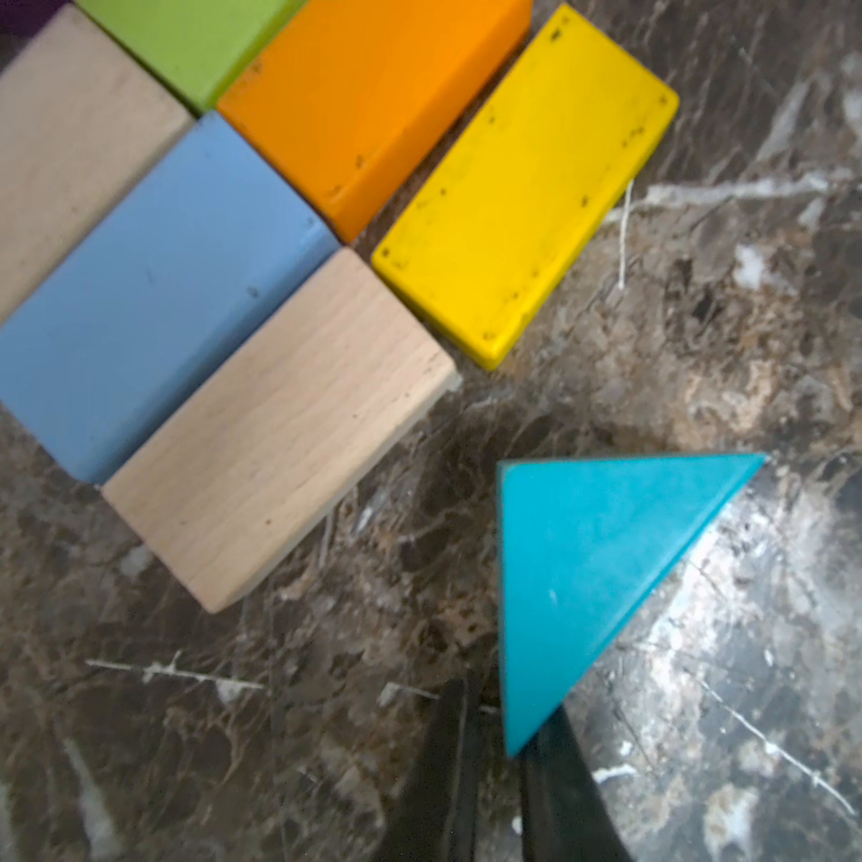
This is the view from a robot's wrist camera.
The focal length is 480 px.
depth from camera for the brick rectangle

85 mm.

What's the z-distance of the teal wedge from the camera?

72 mm.

